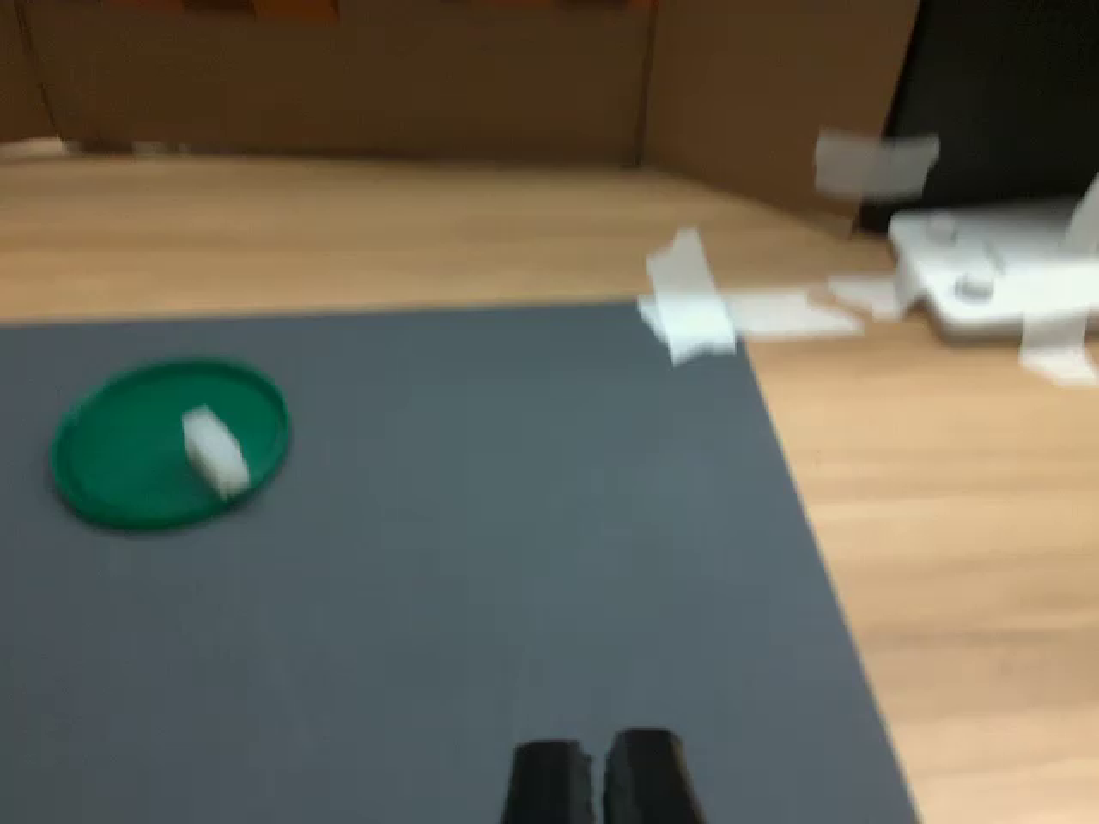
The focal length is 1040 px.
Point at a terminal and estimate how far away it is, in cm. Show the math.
Pixel: (215, 450)
Opposite edges: (195, 466), (235, 437)
Apparent size = √((235 - 195)² + (466 - 437)²) = 49 px
True size ≈ 1.8 cm
Distance from the camera = focal length × true size / apparent size = 1040 × 1.8 / 49 = 38.2 cm
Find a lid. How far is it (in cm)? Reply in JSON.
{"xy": [139, 447], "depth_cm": 40.4}
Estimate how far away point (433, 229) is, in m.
0.522
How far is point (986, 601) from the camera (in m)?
0.371
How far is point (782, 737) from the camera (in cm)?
32.9
